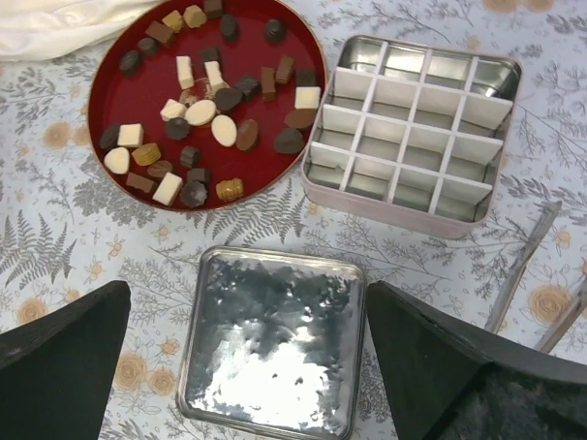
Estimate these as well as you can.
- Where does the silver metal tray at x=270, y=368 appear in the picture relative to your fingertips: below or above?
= below
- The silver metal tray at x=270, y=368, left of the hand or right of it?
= right
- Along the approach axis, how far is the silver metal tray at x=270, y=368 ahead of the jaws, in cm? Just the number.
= 9.3
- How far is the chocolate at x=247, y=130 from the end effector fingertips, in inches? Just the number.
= 14.3
